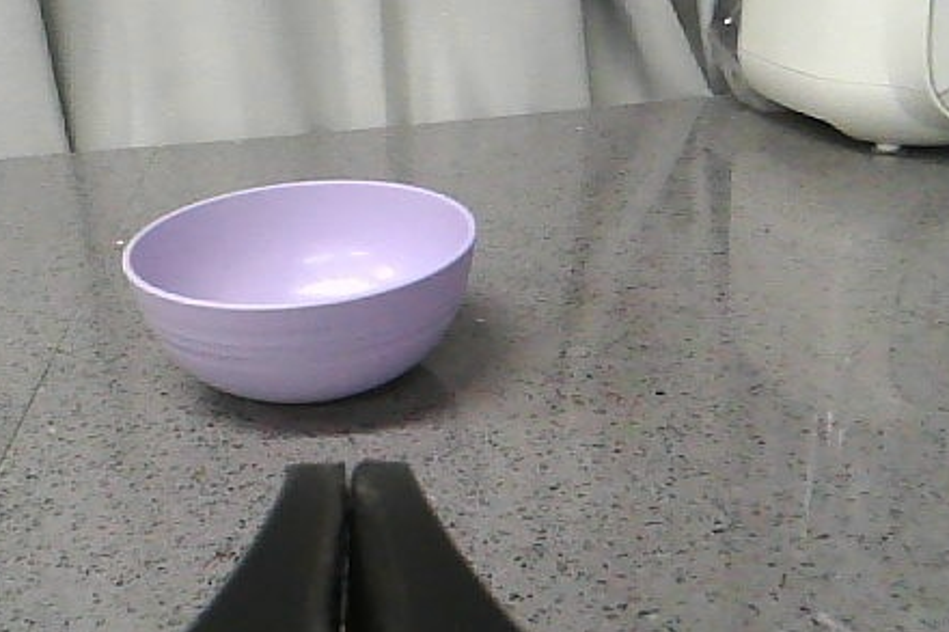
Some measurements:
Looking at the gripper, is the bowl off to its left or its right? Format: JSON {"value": "left"}
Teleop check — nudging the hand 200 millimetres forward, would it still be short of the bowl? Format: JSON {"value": true}
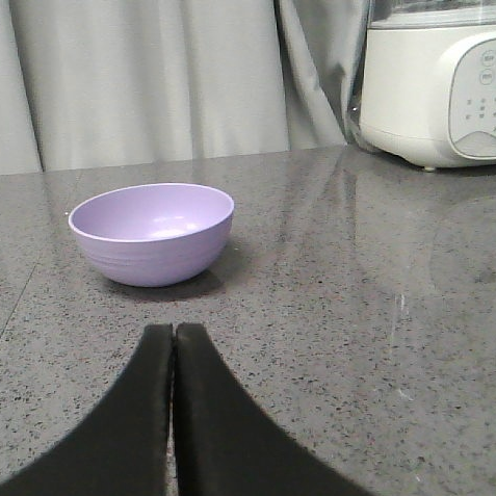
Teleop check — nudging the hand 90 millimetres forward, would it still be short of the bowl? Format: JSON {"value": true}
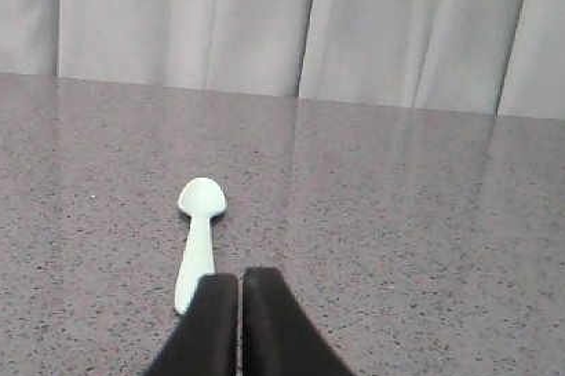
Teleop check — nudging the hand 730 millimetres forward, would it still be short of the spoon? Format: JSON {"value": false}
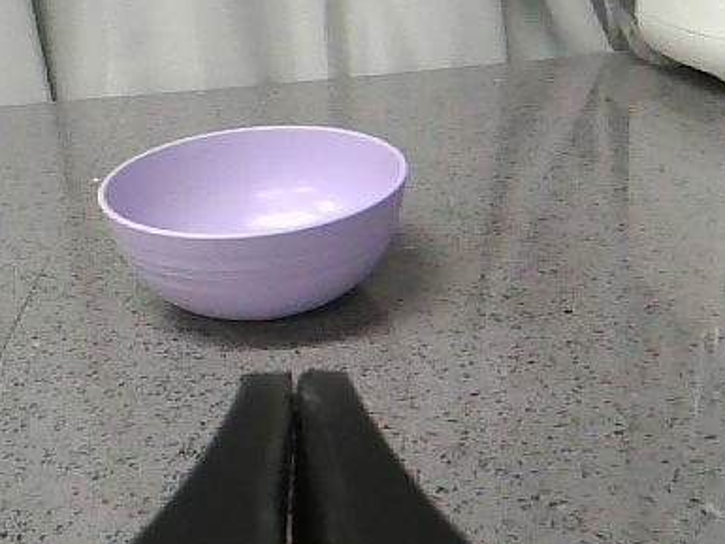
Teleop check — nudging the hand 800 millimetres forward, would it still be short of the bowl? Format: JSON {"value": false}
